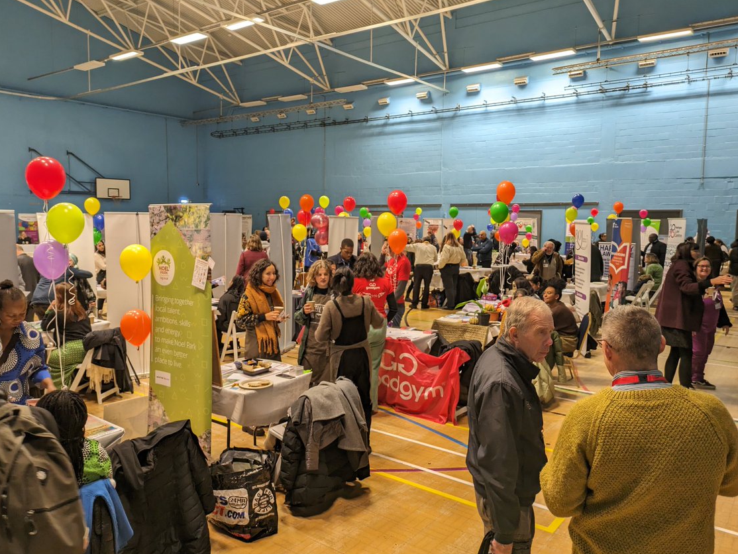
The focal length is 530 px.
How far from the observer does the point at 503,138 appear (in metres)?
14.8

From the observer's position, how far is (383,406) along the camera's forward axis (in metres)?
5.41

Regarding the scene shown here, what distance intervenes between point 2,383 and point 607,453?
118 inches

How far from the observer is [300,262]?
32.6ft

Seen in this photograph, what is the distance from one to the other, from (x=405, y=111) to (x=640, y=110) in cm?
685

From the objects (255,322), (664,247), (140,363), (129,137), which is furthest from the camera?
(129,137)

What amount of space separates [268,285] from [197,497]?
7.15ft

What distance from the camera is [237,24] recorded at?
35.8 ft

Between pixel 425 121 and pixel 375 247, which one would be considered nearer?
pixel 375 247

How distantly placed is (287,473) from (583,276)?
4245mm

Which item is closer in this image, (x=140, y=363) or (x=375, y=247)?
(x=140, y=363)

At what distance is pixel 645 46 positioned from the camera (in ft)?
40.8

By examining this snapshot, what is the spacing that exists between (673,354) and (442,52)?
12.8 m

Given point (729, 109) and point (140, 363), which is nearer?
point (140, 363)

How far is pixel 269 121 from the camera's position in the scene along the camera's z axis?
20.1m

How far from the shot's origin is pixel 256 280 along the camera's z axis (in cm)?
468

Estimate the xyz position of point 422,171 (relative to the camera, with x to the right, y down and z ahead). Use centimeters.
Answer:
(166, -323, 1639)

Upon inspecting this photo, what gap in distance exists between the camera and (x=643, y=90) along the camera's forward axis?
12.5 m

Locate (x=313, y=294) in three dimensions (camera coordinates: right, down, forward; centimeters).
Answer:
(-50, 16, 481)

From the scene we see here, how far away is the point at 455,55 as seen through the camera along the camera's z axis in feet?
50.4

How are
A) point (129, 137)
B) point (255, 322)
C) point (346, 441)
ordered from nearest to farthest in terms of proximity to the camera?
1. point (346, 441)
2. point (255, 322)
3. point (129, 137)

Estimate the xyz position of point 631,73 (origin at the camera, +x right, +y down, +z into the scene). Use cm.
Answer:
(626, -486, 1265)

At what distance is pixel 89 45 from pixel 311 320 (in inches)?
677
